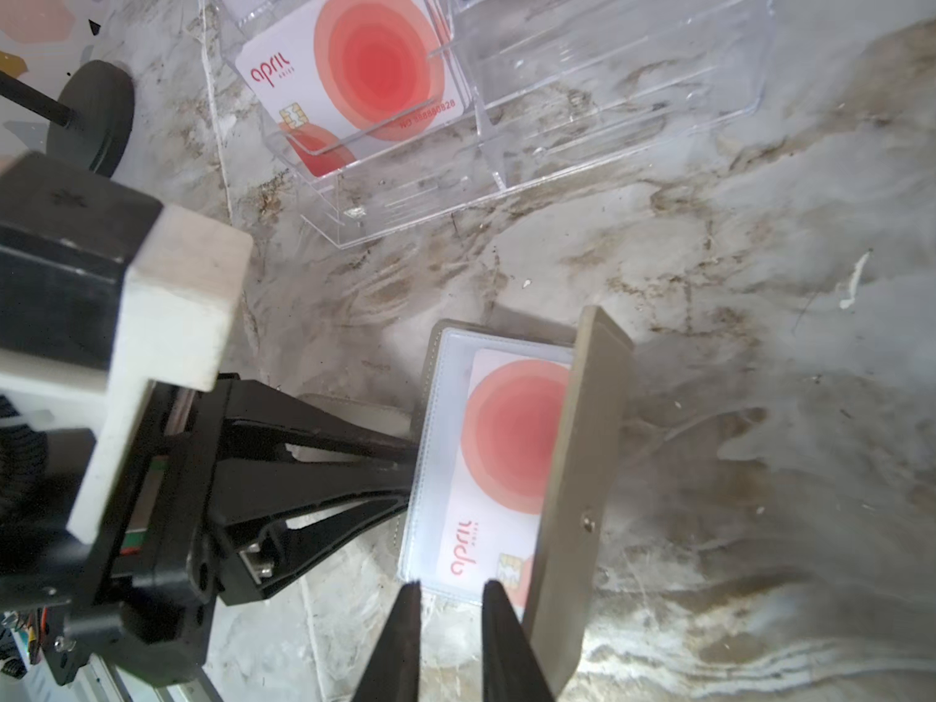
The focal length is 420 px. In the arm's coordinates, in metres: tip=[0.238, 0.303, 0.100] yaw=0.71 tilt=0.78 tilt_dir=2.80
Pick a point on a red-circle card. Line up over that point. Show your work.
Red-circle card: pixel (354, 70)
Where the gripper would land: (532, 549)
Gap right in the picture ≈ -0.057 m
Gap up in the picture ≈ 0.179 m
Picture right, in the arm's axes = (cos(yaw), sin(yaw)) = (cos(0.71), sin(0.71)) = (0.758, 0.652)
Picture up, in the arm's axes = (-sin(yaw), cos(yaw)) = (-0.652, 0.758)
Move = gap right * picture right + gap up * picture up = -0.057 * (0.758, 0.652) + 0.179 * (-0.652, 0.758) = (-0.160, 0.099) m
Target = tip + move = (0.238, 0.303) + (-0.160, 0.099) = (0.078, 0.402) m
Distance to move = sqrt((-0.160)^2 + 0.099^2) = 0.188 m
Lined up already (within 0.02 m)? 0.188 >= 0.02, so no
